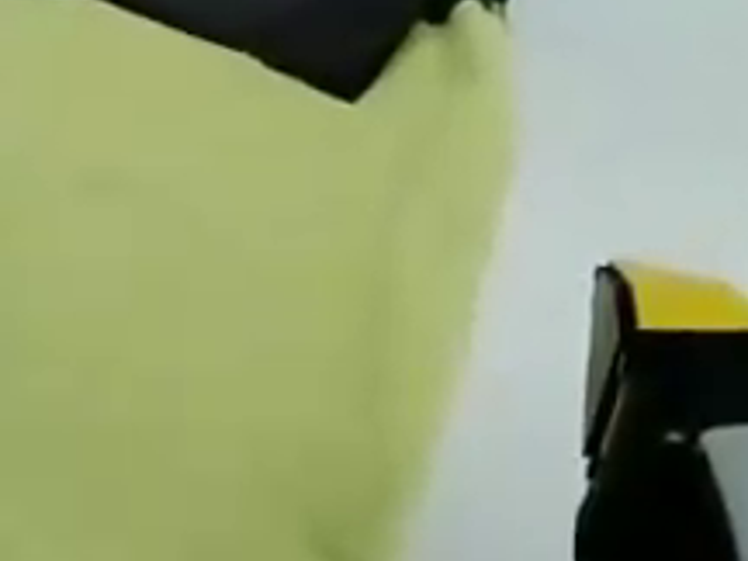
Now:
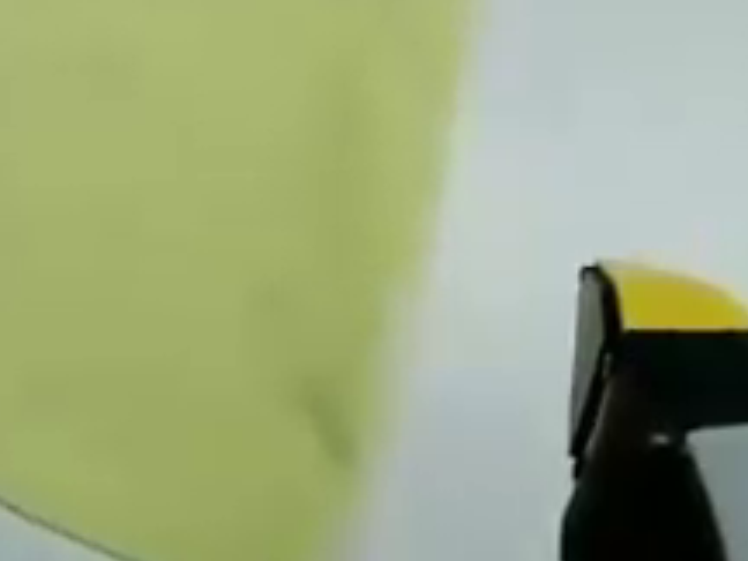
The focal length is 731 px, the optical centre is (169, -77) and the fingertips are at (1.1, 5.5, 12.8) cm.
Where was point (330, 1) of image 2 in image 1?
[375, 158]
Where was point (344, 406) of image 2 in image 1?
[359, 558]
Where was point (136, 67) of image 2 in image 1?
[170, 198]
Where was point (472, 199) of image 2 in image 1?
[485, 352]
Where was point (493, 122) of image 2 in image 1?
[512, 280]
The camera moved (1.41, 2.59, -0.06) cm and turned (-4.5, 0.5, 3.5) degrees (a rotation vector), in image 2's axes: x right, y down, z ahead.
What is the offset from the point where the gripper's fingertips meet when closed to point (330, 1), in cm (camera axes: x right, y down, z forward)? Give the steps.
Match in image 1: (375, 158)
Lens distortion: too large to triangulate
Depth by eye ≈ 22.1 cm
Right of the camera = (x - centre x) * depth / focal length = (330 - 169) * 22.1 / 731 = 4.9 cm
Down from the camera = (y - centre y) * depth / focal length = (1 - (-77)) * 22.1 / 731 = 2.4 cm
From the fingertips = (right, down, depth) - fingertips = (4.9, 2.4, 22.1) - (1.1, 5.5, 12.8) = (3.8, -3.1, 9.3) cm
Would closing now pinch that exact spot? no
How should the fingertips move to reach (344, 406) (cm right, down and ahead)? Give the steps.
Match in image 1: (359, 558)
Lens distortion: too large to triangulate
Depth by eye ≈ 13.4 cm
Right of the camera ≈ 3.9 cm
Down from the camera ≈ 10.8 cm
From the fingertips = (right, down, depth) - fingertips = (3.9, 10.8, 13.4) - (1.1, 5.5, 12.8) = (2.8, 5.3, 0.6) cm
Would closing now pinch that exact spot? no
